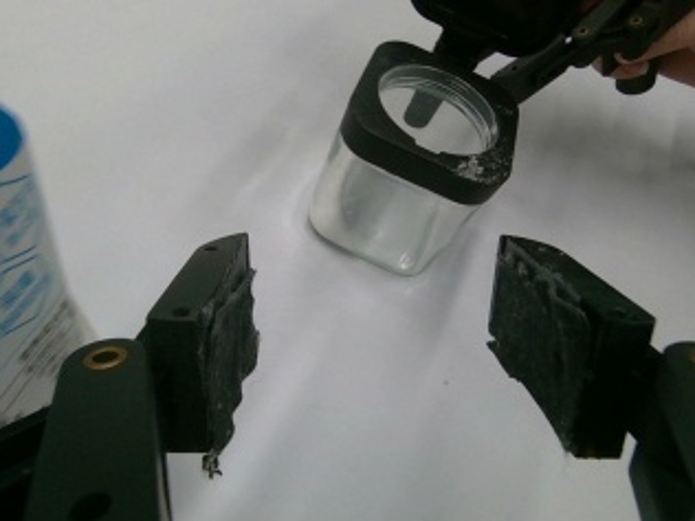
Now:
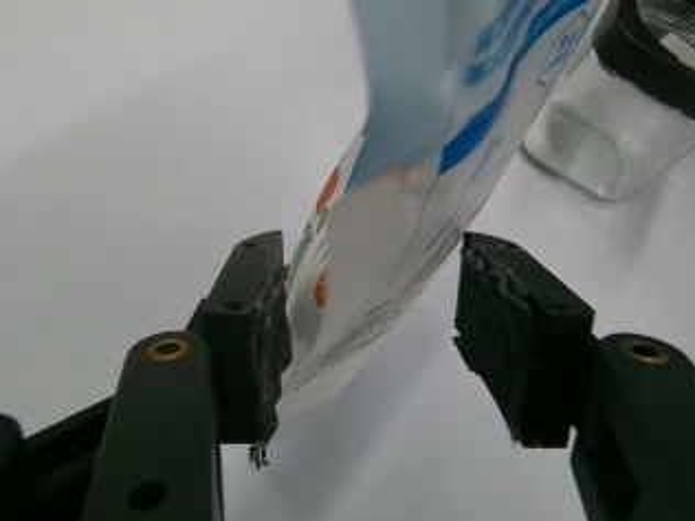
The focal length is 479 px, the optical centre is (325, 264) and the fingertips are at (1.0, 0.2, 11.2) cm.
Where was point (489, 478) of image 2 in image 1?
out of view
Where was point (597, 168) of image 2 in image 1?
[401, 234]
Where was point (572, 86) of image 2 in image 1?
[342, 167]
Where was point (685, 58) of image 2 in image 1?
[439, 132]
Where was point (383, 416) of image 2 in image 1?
out of view
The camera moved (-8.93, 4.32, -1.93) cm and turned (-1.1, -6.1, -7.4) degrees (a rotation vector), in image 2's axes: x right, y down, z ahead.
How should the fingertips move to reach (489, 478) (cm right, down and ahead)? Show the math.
In image 1: out of view, so can't triangulate
Estimated depth ≈ 18.3 cm
Right of the camera = (x - centre x) * depth / focal length = (489 - 325) * 18.3 / 479 = 6.3 cm
Down from the camera = (y - centre y) * depth / focal length = (478 - 264) * 18.3 / 479 = 8.2 cm
From the fingertips = (right, down, depth) - fingertips = (6.3, 8.2, 18.3) - (1.0, 0.2, 11.2) = (5.3, 8.0, 7.1) cm
Between the fingers? no
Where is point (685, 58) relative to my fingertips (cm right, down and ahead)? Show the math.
In image 1: (439, 132)
Lens distortion: small
Without the rotation = (439, 132) rotated by (1.1, 6.1, 7.4) degrees = (513, 137)
Disparity in x = 513 - 685 = -172 px
Pixels from centre = 513 - 325 = 188 px
Depth = (focal length * move right - pixels from centre * move ahead) / disparity = (479 * (-8.93) - 188 * (-1.93)) / (-172) = (-4277.47 - (-362.84)) / (-172) = -3914.63 / (-172) = 22.8 cm
Right of the camera ≈ 17.3 cm
Down from the camera ≈ -9.9 cm
From the fingertips = (right, down, depth) - fingertips = (17.3, -9.9, 22.8) - (1.0, 0.2, 11.2) = (16.3, -10.1, 11.6) cm
Between the fingers? no
